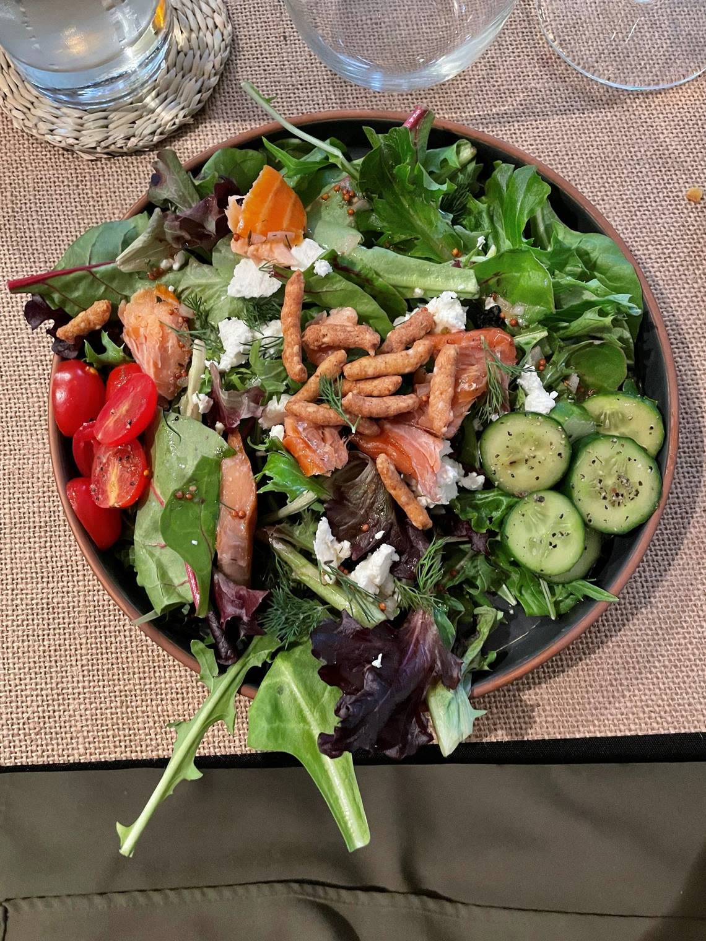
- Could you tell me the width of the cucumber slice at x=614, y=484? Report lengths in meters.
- Approx. 0.039 meters
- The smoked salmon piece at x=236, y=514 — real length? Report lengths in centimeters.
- Approx. 5.9 centimeters
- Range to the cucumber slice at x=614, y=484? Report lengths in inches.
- Approx. 14.7 inches
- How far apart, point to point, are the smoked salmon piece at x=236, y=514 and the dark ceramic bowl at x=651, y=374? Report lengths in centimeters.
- Approx. 18.0 centimeters
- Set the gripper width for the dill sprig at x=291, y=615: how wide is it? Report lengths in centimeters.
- Approx. 2.6 centimeters
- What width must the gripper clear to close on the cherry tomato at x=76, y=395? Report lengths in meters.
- Approx. 0.021 meters
